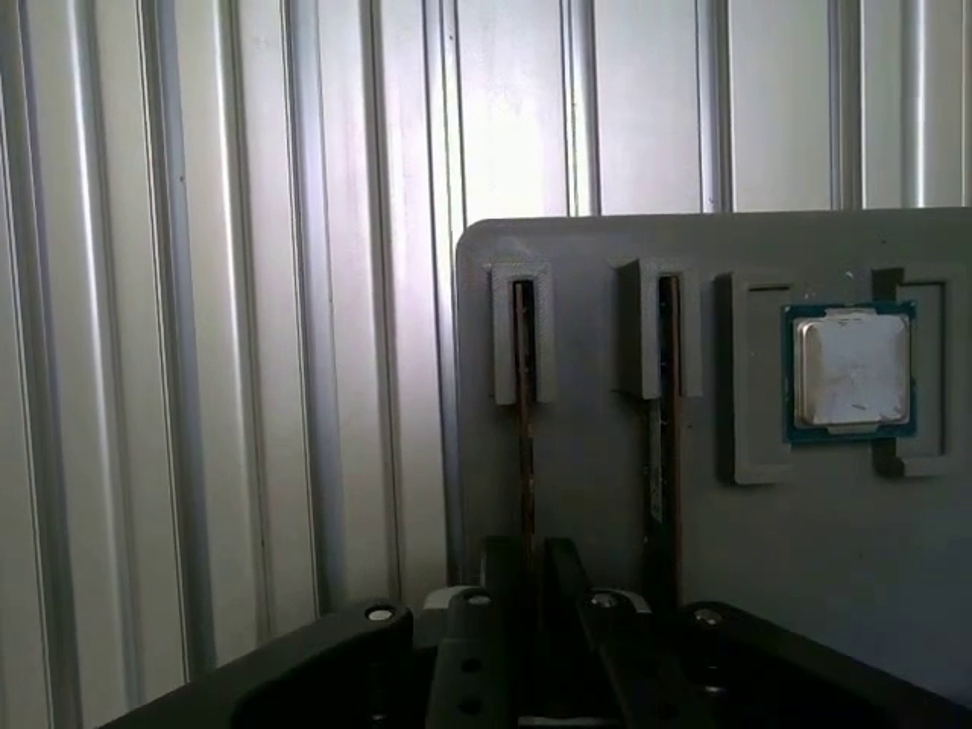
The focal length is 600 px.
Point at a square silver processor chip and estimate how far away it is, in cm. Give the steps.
Location: (852, 353)
Opposite edges: (852, 309), (852, 429)
Apparent size = 429 - 309 = 120 px
Actual size ≈ 3.2 cm
Distance = focal length × actual size / apparent size = 600 × 3.2 / 120 = 16.0 cm
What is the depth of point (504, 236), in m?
0.165
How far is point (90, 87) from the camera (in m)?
0.167
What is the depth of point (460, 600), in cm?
11.5
